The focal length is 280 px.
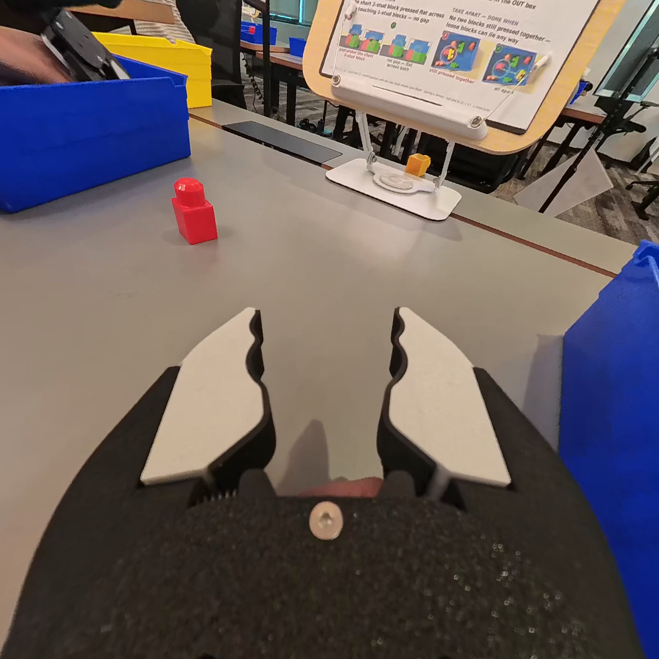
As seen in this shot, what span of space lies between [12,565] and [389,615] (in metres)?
0.186

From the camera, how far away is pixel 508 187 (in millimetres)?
3015

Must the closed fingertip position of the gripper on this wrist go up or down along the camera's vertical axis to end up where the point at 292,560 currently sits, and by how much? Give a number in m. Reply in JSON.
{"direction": "down", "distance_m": 0.047}

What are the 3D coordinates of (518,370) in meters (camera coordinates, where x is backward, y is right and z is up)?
(-0.251, 0.172, -0.038)

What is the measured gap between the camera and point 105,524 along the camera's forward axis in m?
0.052

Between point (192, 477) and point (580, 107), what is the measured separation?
2506 millimetres

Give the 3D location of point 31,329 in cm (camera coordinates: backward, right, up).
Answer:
(-20.5, -22.1, 0.0)

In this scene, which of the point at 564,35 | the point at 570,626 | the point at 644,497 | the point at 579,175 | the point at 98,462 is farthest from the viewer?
the point at 579,175

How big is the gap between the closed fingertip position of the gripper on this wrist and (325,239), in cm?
23.4

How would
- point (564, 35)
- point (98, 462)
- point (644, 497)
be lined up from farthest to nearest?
point (564, 35) > point (644, 497) > point (98, 462)

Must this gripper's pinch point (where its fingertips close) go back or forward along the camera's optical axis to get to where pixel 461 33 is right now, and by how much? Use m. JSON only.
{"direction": "forward", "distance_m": 0.182}

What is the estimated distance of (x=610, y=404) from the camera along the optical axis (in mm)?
171

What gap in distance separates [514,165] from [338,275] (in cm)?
173.8

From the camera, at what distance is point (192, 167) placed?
435 mm

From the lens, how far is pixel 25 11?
0.954 feet

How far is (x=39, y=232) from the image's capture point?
10.95 inches

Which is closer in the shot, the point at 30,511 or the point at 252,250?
the point at 30,511

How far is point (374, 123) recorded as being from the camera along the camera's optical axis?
2782 millimetres

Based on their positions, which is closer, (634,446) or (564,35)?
(634,446)

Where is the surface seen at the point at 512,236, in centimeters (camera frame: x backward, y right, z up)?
(-44.2, 29.2, 14.8)

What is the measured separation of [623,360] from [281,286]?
26.6cm

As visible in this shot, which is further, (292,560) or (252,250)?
(252,250)

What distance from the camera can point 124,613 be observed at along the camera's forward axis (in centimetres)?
3.9

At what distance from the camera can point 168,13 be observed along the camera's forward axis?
0.667 m

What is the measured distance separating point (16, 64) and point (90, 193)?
0.131 meters

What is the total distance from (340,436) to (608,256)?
54.4 cm

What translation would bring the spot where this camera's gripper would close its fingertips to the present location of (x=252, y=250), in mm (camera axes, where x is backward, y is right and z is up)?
(-170, -87, 81)
